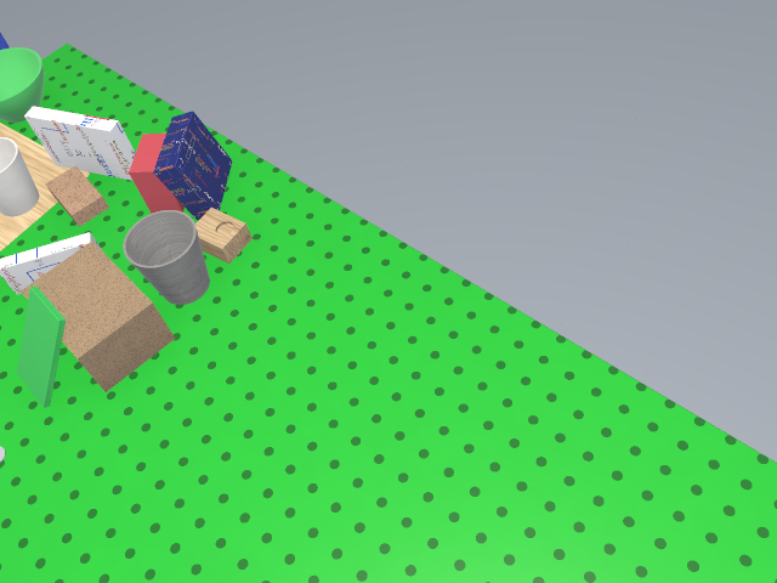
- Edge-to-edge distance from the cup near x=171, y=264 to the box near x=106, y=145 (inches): 6.8
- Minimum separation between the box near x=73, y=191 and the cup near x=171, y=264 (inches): 6.4
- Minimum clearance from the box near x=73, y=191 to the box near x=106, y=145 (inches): 0.5
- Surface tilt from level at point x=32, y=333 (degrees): 53
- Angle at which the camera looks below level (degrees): 53
